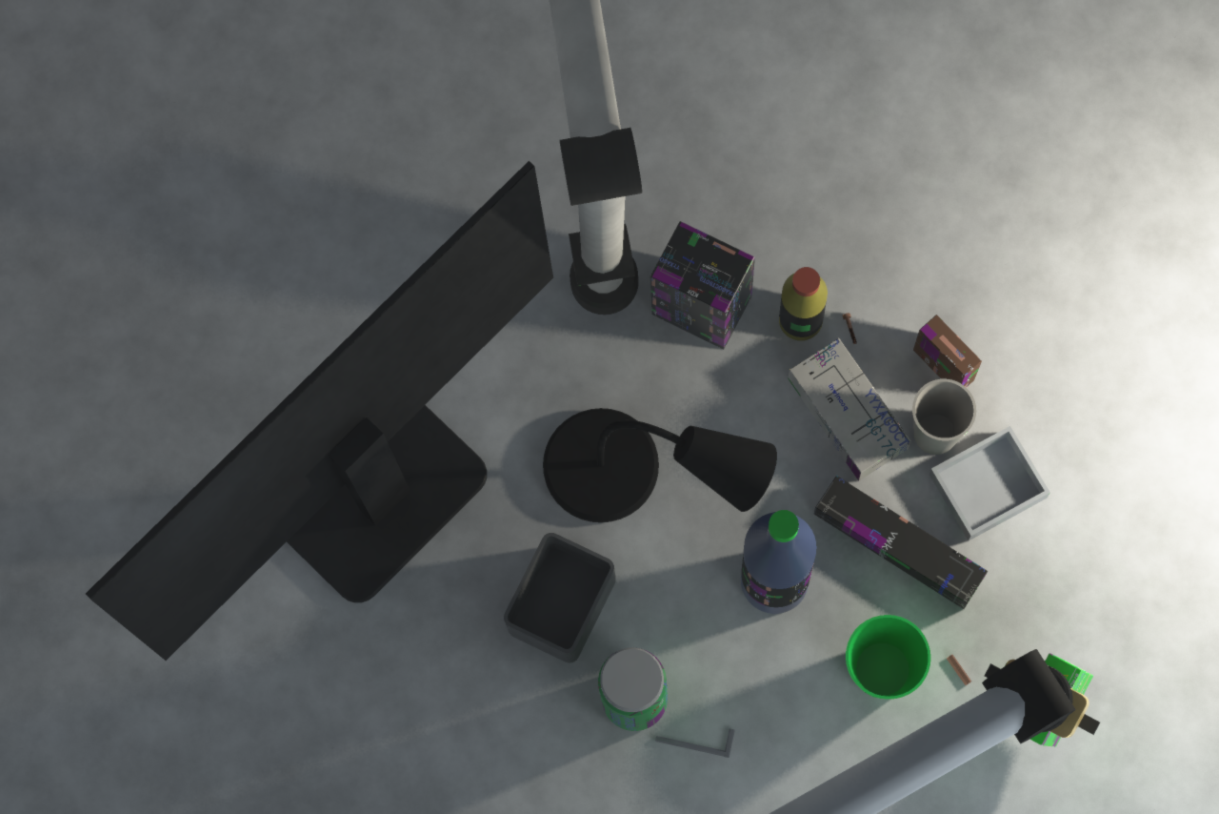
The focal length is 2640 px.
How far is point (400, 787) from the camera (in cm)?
290.1
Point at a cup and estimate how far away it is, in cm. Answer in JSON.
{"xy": [942, 415], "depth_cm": 298.2}
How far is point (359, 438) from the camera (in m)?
2.71
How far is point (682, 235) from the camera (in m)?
2.89
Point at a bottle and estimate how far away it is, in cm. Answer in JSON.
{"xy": [803, 304], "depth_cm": 289.8}
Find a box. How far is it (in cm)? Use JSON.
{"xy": [702, 285], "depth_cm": 287.9}
